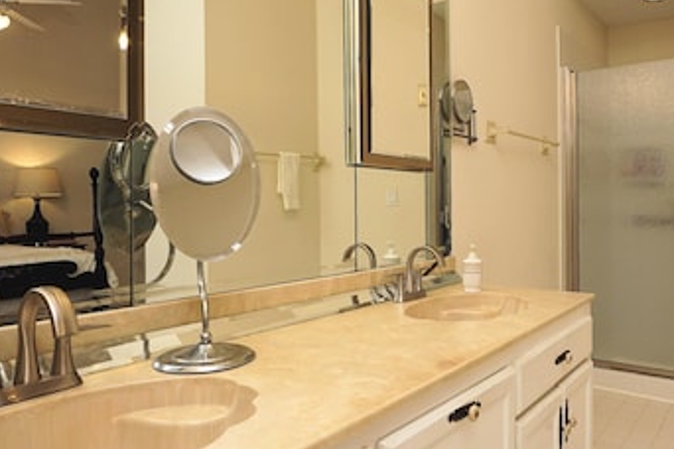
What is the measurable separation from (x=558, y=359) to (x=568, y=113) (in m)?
1.97

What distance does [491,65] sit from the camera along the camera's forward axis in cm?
219

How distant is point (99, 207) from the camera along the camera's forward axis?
3.54 feet

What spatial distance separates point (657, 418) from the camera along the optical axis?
7.60 feet

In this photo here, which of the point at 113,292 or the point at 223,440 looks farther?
the point at 113,292

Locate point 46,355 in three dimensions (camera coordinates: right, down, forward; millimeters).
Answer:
(-456, 211, 957)

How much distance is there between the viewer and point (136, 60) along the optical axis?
110 centimetres

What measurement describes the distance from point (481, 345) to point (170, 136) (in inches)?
29.2

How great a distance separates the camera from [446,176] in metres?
1.92

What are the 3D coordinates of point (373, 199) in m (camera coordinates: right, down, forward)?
(0.13, -0.08, 1.68)

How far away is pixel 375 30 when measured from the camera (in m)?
1.64

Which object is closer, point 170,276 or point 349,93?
point 170,276

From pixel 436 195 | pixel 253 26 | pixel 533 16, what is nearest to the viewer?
pixel 253 26

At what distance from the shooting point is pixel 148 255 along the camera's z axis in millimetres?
1135

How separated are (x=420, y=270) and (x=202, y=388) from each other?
0.89 meters

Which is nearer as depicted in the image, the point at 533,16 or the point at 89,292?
the point at 89,292

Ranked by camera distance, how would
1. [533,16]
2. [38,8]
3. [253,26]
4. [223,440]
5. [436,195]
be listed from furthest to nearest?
[533,16] → [436,195] → [253,26] → [38,8] → [223,440]

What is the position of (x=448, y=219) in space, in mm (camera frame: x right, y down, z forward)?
(433, -20, 1927)

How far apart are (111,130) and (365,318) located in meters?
0.71

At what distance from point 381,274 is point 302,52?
709 mm

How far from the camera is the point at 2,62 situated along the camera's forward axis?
3.14ft

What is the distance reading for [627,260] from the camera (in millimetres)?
2672

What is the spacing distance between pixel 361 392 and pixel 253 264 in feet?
1.91
